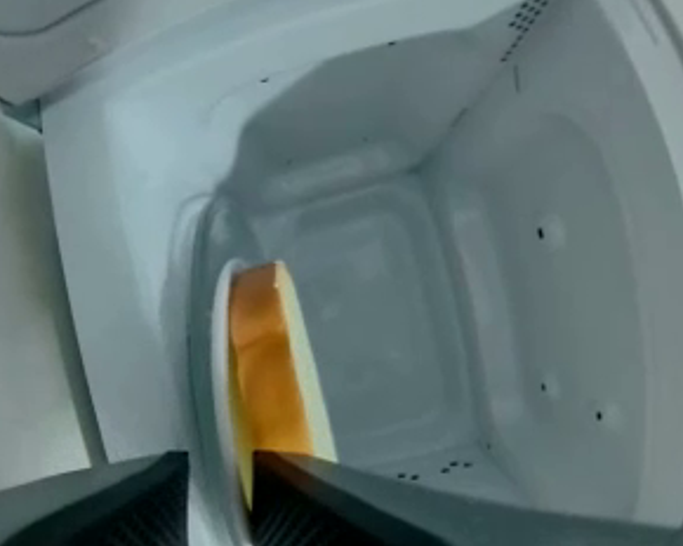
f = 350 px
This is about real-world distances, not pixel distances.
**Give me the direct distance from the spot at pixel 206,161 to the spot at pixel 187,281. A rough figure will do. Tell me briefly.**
Estimated: 8 cm.

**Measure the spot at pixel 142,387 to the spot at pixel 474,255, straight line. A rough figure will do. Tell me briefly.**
It comes to 28 cm.

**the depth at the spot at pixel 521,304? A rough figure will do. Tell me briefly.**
Close to 26 cm.

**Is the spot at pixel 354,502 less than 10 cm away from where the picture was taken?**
Yes.

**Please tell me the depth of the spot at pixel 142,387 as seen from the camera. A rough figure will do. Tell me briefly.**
Approximately 10 cm.

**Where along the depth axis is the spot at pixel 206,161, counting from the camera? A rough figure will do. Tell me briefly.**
17 cm, roughly.

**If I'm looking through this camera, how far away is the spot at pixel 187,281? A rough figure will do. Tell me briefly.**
I'd say 13 cm.

